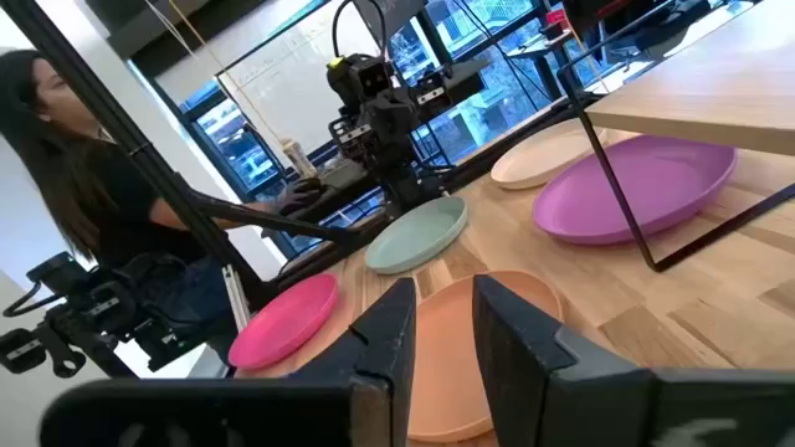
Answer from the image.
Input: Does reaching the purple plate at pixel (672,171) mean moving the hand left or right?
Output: right
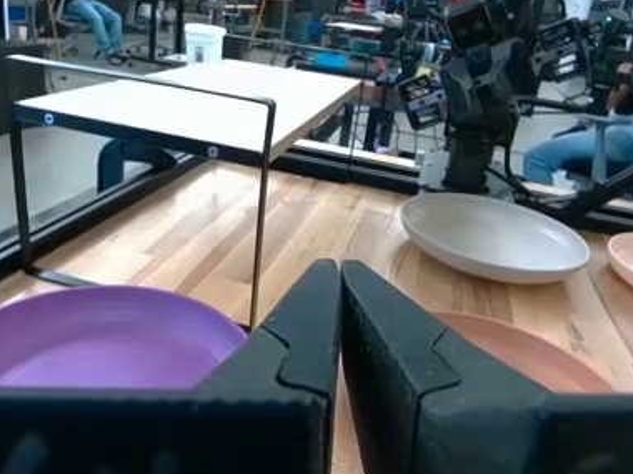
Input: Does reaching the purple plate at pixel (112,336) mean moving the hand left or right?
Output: left
